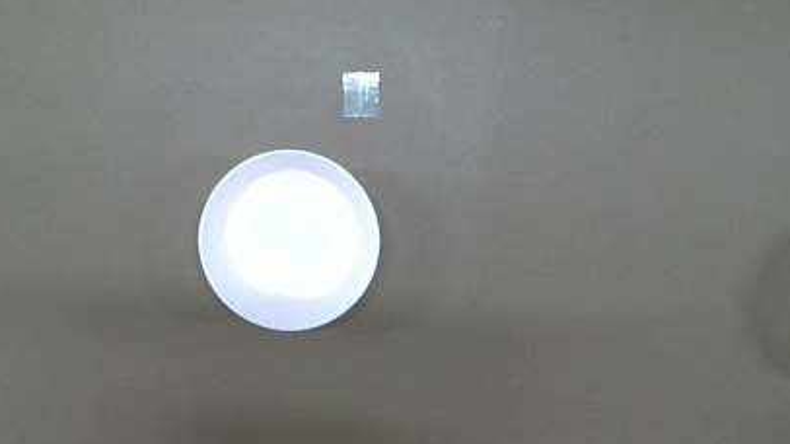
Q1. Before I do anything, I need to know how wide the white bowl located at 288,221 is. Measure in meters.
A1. It's about 0.124m across.

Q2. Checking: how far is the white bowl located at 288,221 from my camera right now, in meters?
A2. I'd say 0.532m.

